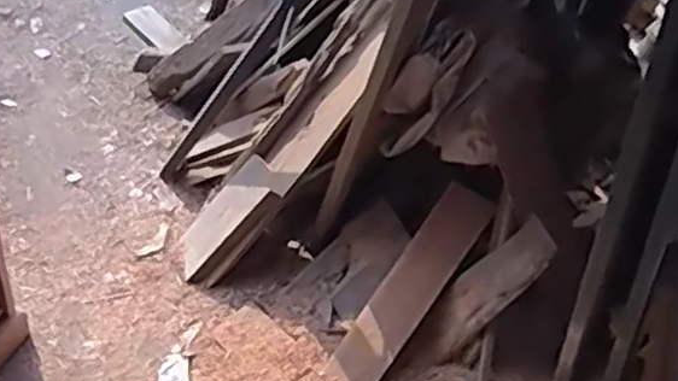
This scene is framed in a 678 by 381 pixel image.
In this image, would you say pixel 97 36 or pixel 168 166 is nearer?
pixel 168 166

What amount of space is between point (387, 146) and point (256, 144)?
0.328 m

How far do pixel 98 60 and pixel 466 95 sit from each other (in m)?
1.465

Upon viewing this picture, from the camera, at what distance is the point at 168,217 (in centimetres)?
204.4

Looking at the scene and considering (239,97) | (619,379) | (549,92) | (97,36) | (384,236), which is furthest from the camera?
(97,36)

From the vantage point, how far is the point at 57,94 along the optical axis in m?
2.436

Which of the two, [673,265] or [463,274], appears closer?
[673,265]

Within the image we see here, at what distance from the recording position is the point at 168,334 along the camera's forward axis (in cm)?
178.0

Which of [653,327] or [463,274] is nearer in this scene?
[653,327]

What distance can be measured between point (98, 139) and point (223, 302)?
2.478 ft

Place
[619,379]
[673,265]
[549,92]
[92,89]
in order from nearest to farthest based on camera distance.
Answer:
1. [673,265]
2. [619,379]
3. [549,92]
4. [92,89]

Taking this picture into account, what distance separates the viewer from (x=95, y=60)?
258.0 cm

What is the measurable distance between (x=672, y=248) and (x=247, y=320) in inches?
36.19

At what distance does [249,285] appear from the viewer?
1.874 m

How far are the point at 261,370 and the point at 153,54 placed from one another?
1.287 m

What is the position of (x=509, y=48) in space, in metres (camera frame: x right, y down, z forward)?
(0.323, -0.271, 1.563)

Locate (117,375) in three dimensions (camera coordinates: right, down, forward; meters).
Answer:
(-0.511, 0.428, 1.689)

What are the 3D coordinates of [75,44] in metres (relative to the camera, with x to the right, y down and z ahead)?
(-0.950, -0.532, 2.685)

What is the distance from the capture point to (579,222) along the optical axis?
6.749 feet

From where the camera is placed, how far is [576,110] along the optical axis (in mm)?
1785

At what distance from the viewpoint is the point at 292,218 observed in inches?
74.55

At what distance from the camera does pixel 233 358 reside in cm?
172.8

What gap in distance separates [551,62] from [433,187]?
389 millimetres
